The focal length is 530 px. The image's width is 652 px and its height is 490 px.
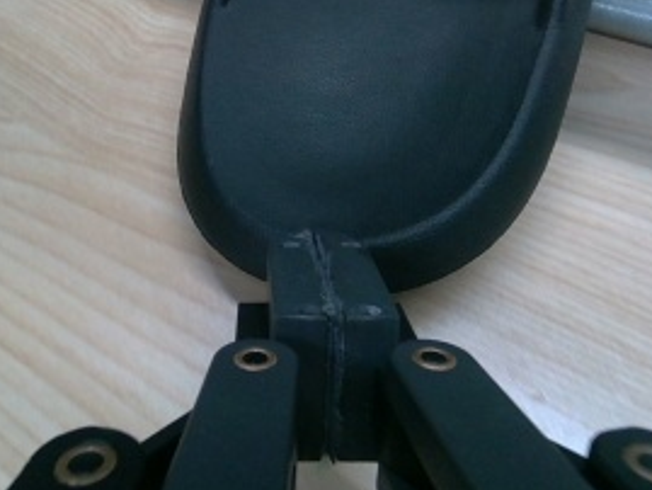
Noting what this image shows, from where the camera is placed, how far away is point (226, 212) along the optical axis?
0.107 metres

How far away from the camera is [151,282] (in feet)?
0.433

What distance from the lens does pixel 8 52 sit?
7.01 inches

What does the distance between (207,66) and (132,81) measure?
52 mm

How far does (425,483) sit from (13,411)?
101 mm

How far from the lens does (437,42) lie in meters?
0.117

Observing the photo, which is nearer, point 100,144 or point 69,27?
point 100,144

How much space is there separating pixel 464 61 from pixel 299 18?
4.4 cm

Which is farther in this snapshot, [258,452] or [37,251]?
[37,251]

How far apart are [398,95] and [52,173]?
105mm

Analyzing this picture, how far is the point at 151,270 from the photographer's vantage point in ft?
0.439

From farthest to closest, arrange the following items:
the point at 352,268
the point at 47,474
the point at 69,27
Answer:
the point at 69,27 > the point at 352,268 > the point at 47,474

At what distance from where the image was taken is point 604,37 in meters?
0.163

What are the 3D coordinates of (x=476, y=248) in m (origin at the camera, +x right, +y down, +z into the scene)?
(0.027, 0.001, 0.101)

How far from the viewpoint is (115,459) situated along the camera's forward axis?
55 mm

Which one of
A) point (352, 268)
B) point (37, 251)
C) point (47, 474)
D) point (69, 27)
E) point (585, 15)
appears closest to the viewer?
point (47, 474)

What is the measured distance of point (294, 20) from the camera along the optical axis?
131mm

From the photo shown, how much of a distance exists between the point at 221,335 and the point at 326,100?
6.0 centimetres

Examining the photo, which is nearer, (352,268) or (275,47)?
(352,268)

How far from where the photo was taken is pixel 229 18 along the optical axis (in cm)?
13.5

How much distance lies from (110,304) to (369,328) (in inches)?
3.21

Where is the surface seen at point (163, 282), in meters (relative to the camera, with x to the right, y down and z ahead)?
(-0.042, 0.010, 0.132)

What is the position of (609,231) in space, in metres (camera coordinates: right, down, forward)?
(0.067, -0.003, 0.133)
